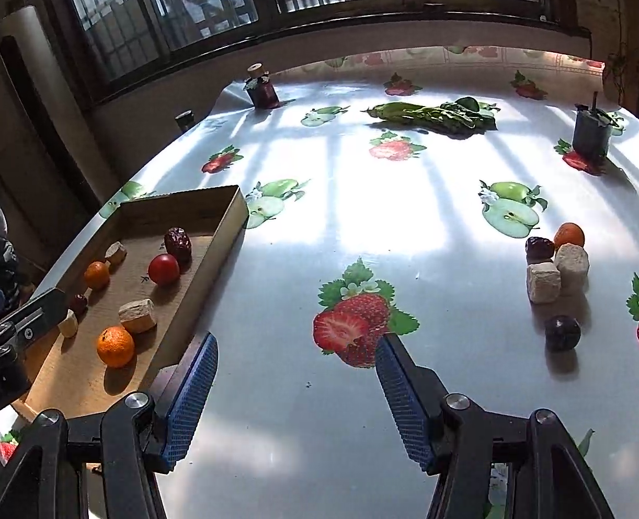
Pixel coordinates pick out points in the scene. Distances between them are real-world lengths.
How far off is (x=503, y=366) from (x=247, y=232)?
26.6 centimetres

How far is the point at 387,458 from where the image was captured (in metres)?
0.155

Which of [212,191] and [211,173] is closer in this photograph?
[212,191]

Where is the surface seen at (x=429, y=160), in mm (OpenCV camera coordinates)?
(131, -116, 353)

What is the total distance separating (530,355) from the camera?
175mm

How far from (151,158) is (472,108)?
1.850 metres

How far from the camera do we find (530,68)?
45.0cm

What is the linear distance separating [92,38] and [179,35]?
71.1 cm

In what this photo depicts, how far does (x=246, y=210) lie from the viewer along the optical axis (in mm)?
338

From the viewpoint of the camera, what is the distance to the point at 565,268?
7.15 inches

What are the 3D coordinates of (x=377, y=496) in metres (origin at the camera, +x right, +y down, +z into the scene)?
(0.035, 0.131, 0.140)

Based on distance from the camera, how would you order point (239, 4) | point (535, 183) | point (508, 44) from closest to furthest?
point (535, 183), point (508, 44), point (239, 4)

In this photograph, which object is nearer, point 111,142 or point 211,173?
point 211,173

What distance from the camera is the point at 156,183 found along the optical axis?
0.475 m

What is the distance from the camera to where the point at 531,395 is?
156mm

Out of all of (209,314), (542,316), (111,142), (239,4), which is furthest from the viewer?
(111,142)

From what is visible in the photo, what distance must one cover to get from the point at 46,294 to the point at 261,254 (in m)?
0.201

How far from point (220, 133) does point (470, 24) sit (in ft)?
3.388

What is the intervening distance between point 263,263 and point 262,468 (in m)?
0.177

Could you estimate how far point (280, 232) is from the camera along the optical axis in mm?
315

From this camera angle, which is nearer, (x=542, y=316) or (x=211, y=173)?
(x=542, y=316)

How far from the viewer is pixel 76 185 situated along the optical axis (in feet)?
4.902

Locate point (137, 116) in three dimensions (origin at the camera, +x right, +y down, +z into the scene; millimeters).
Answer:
(-1036, -825, 1498)
